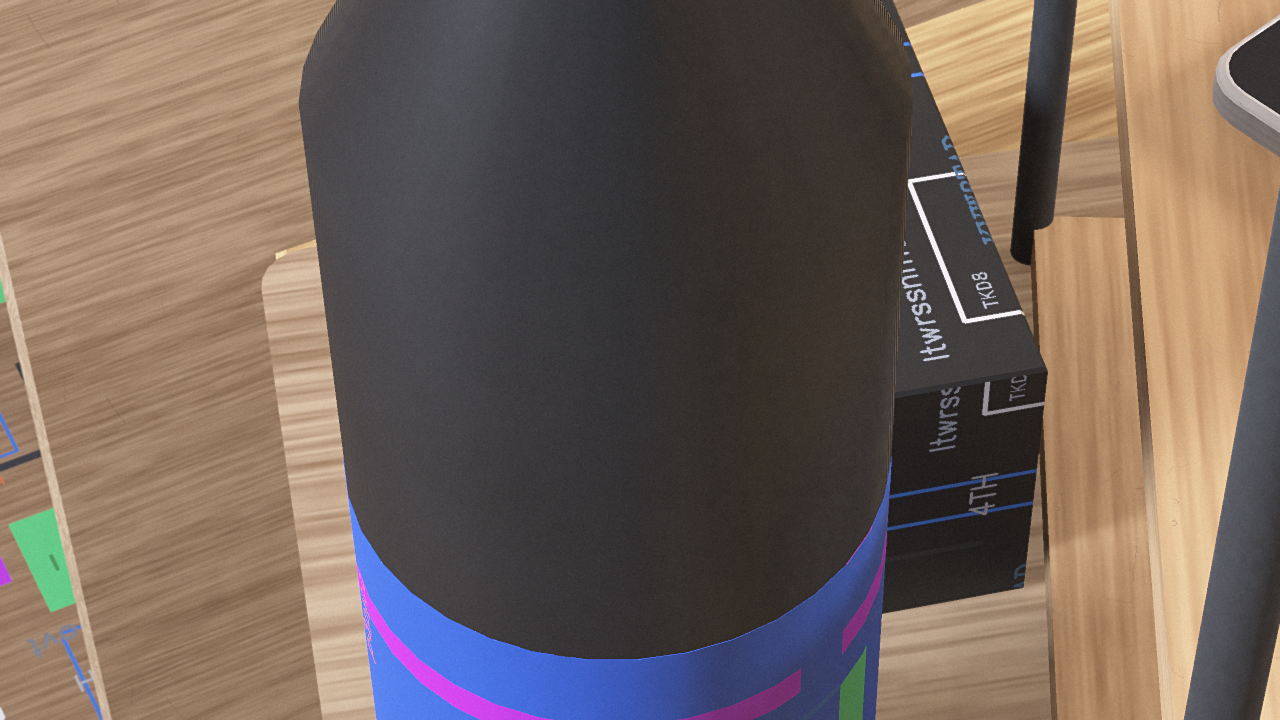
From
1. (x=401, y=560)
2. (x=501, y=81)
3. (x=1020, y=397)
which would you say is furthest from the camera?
(x=1020, y=397)

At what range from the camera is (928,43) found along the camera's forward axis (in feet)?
2.674

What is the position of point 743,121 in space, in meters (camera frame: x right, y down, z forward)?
(0.014, -0.032, 0.426)

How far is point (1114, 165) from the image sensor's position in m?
0.782

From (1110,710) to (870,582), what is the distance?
0.514 ft

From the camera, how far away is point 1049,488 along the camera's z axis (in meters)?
0.696

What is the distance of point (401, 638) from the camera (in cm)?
51.0

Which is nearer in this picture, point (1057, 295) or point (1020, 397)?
point (1020, 397)

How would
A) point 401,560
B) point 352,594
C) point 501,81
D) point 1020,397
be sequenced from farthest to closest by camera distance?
point 352,594 → point 1020,397 → point 401,560 → point 501,81

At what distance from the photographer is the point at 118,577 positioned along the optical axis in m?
1.278

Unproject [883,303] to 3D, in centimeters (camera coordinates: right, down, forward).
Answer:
(3.5, -0.8, 46.6)

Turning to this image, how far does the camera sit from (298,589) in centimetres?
133.6

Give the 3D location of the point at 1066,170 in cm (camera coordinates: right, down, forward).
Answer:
(10.4, -4.6, 78.1)

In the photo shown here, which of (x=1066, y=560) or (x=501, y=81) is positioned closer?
(x=501, y=81)

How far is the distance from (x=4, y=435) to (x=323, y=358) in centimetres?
85.8

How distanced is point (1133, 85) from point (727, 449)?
13.5 cm

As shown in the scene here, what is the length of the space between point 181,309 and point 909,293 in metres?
0.584

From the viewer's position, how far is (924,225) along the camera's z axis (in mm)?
669

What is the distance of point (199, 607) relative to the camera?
1.314 m

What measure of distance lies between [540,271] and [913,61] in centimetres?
28.9

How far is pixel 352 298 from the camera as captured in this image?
45.6 centimetres

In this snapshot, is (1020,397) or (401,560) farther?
(1020,397)
